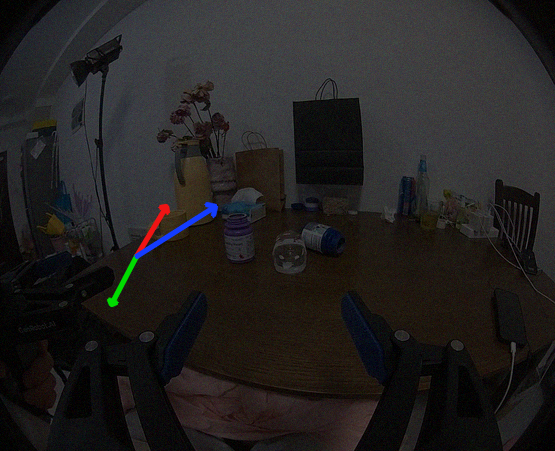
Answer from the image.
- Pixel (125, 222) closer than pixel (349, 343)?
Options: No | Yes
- No
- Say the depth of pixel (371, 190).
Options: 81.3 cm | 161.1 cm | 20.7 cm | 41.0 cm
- 81.3 cm
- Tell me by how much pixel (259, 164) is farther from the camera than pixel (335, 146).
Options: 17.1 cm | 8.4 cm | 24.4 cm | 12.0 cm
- 17.1 cm
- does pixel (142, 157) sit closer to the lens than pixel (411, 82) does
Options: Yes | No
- No
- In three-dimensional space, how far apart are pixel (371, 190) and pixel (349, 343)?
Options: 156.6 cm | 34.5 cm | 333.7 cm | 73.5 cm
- 73.5 cm
